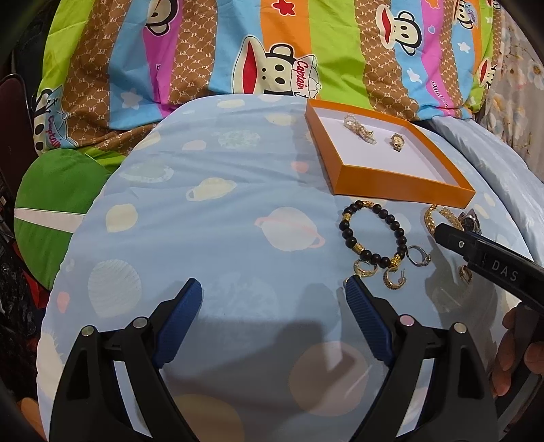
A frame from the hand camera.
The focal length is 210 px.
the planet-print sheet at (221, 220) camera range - 15.7 cm.
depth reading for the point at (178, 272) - 12.7 cm.
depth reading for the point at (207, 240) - 14.5 cm.
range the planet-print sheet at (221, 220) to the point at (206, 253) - 3.0 cm.
